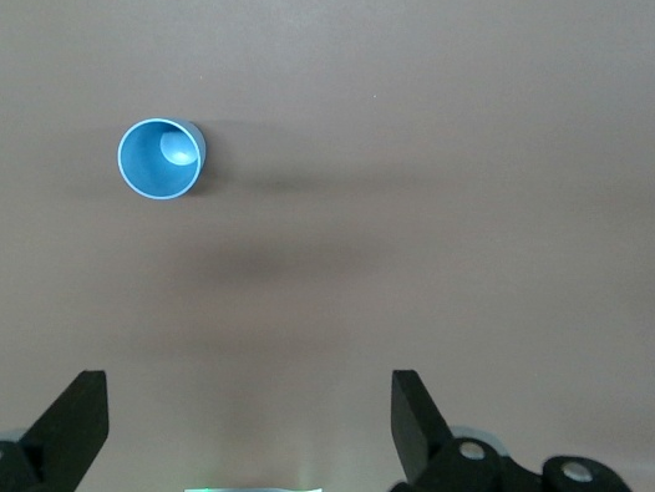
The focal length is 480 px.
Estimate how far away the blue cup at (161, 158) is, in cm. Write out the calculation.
Physical size ≈ 8.8 cm
Edges: (161, 117), (161, 198)
Size in pixels = 198 - 117 = 81 px
Distance from the camera = focal length × physical size / size in pixels = 480 × 8.8 / 81 = 52.1 cm
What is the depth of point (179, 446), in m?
0.687
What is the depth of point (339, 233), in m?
0.591
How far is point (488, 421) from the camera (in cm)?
67.5
